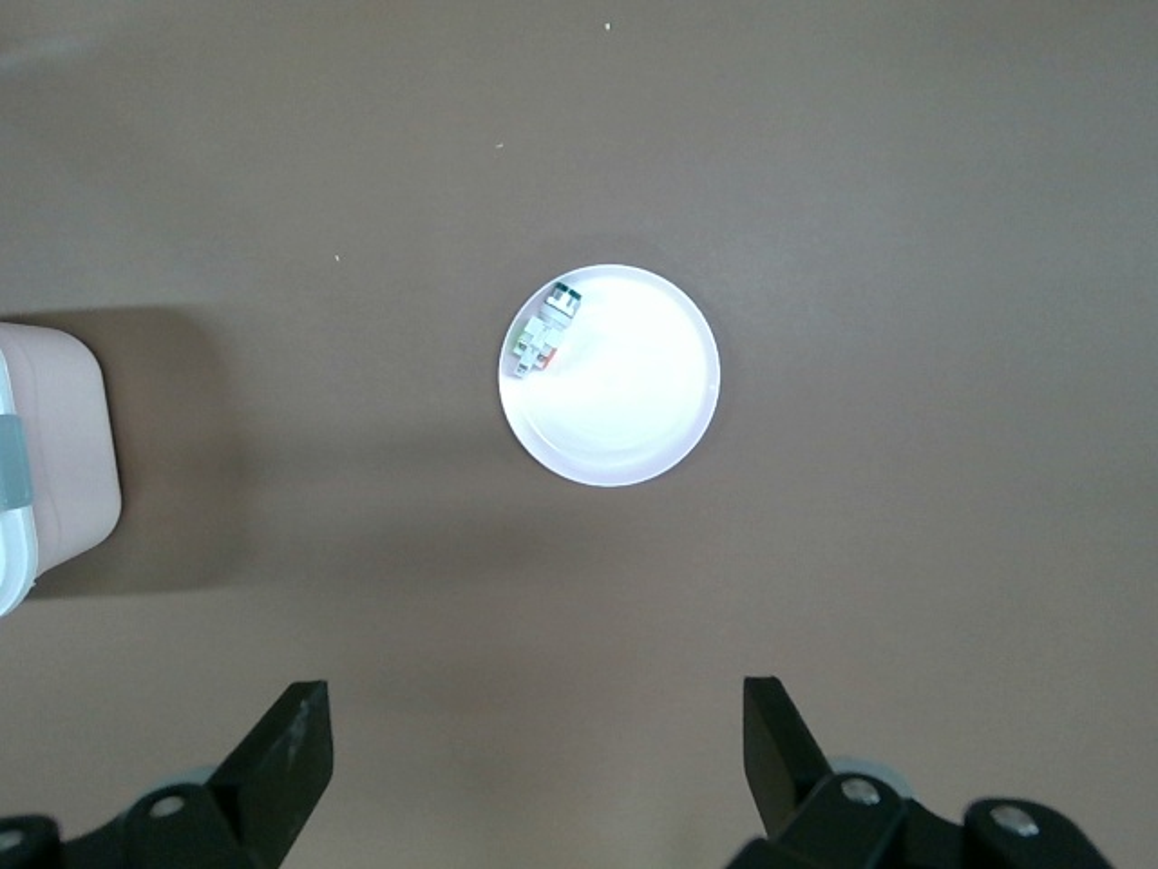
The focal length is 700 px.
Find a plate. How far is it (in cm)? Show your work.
Pixel: (621, 406)
Opposite edges: (498, 375), (719, 375)
Apparent size = 719 - 498 = 221 px
Physical size ≈ 18.5 cm
Distance = focal length · physical size / apparent size = 700 · 18.5 / 221 = 58.6 cm
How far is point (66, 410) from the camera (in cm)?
54.8
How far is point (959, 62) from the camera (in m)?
0.560
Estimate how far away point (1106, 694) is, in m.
0.621
